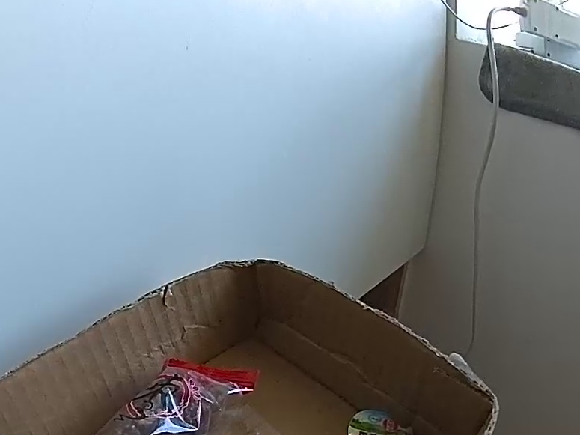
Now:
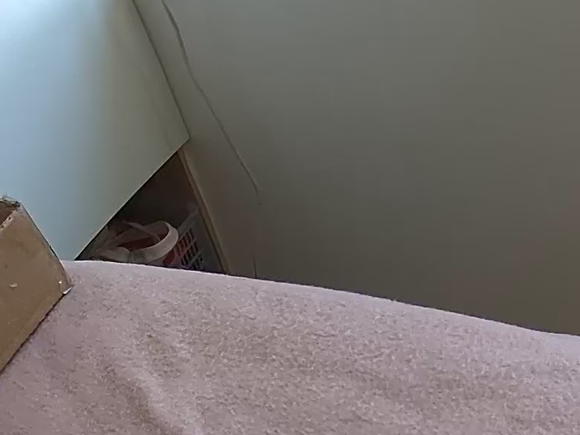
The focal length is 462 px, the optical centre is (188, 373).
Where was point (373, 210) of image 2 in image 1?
[561, 403]
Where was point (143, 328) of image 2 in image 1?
out of view
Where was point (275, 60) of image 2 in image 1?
[558, 230]
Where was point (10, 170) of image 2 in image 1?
[297, 223]
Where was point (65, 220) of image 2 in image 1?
hidden
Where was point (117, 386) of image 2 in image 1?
out of view
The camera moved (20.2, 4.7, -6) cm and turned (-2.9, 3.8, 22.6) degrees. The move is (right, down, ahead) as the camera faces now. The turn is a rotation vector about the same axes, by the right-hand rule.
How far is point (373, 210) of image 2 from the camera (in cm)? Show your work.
Same point in image 1: (561, 403)
Lens distortion: too large to triangulate
Depth ≈ 57.3 cm
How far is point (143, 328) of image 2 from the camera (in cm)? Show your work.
Same point in image 1: out of view, so can't triangulate
Depth ≈ 22.4 cm
